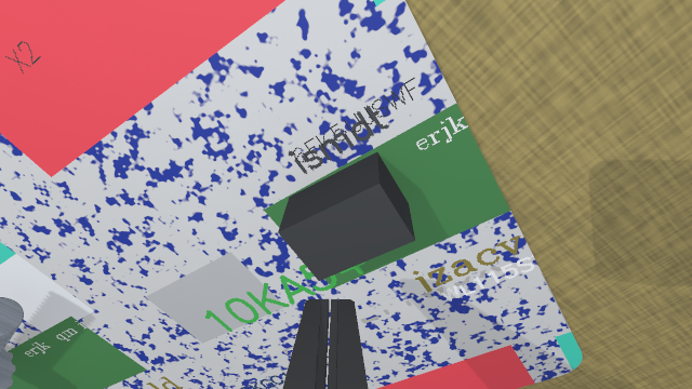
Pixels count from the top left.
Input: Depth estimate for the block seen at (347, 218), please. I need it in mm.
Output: Maybe 135 millimeters.
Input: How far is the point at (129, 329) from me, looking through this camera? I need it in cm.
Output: 21.0 centimeters or so.
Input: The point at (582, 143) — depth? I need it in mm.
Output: Looks like 145 millimeters.
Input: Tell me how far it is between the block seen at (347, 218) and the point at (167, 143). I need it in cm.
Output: The distance is about 7.8 centimeters.
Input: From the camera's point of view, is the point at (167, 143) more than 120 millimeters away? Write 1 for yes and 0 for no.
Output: 1
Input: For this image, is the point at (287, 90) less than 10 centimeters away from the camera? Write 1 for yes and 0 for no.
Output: 0
